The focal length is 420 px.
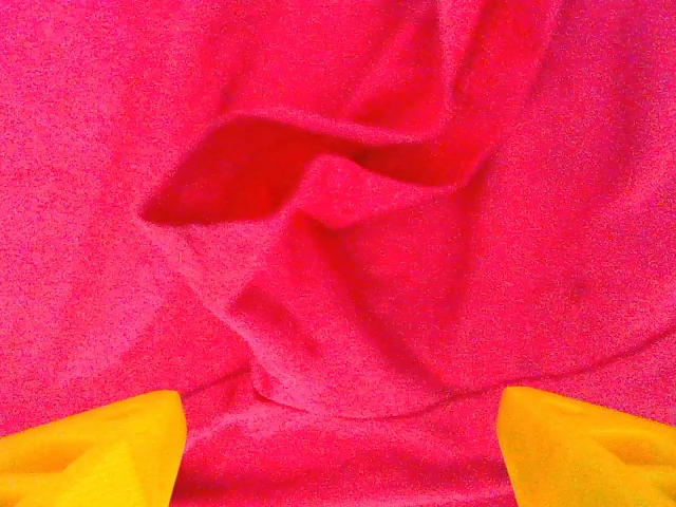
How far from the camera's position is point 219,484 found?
0.645 feet

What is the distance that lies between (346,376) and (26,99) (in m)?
0.168

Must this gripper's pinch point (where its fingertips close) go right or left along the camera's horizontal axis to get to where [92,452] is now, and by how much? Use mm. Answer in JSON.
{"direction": "left", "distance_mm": 40}

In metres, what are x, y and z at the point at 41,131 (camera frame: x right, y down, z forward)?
(-0.119, -0.050, 0.167)

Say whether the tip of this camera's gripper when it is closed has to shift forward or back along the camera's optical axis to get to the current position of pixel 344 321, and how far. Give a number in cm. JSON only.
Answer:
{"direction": "forward", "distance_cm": 6.3}

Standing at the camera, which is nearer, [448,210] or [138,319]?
[448,210]

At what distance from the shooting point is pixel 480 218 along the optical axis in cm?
14.9

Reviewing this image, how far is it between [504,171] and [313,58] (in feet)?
0.251

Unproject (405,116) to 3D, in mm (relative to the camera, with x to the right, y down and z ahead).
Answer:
(25, -48, 143)

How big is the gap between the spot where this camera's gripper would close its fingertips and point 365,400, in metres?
0.078

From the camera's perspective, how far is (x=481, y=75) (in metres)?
0.136

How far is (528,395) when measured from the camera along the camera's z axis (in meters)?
0.083

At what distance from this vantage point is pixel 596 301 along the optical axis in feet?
0.493

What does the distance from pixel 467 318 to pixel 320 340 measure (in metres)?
0.057

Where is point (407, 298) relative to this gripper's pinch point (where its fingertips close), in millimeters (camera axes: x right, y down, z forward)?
(27, -18, 67)

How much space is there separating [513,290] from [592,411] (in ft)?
0.268

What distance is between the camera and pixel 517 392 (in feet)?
0.279

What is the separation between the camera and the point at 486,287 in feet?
0.509

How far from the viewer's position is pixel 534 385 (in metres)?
0.162

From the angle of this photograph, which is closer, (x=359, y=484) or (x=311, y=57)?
(x=311, y=57)

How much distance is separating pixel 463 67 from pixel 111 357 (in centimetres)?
19.3

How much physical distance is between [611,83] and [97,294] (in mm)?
215

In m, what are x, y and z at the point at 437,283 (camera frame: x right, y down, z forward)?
(0.040, 0.011, 0.158)

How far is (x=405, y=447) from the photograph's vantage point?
0.175 meters

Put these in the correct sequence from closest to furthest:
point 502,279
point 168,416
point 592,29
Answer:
point 168,416
point 592,29
point 502,279

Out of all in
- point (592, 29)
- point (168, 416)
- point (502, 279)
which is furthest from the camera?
point (502, 279)
